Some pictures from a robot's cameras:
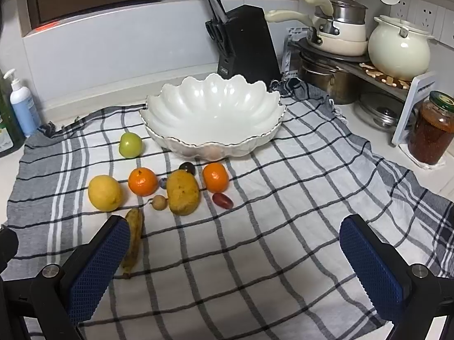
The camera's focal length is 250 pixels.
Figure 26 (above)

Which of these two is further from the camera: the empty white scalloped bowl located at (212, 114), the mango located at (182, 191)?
the empty white scalloped bowl
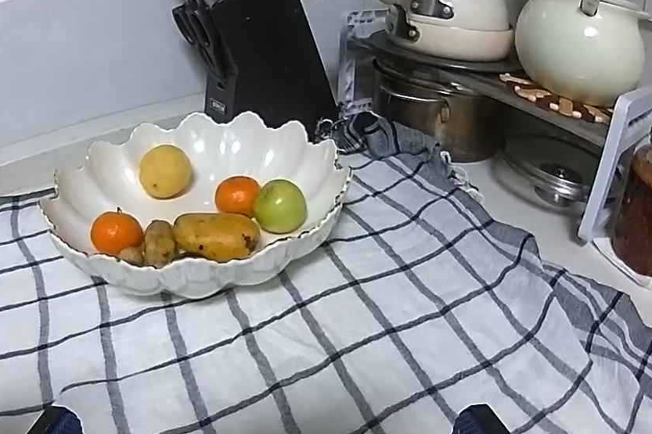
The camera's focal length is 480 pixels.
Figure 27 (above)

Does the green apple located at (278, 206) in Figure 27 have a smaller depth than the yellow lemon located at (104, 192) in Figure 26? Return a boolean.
false
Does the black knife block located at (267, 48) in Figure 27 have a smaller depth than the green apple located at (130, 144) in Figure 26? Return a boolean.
false
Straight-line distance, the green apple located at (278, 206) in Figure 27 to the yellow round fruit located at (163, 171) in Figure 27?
0.137 meters
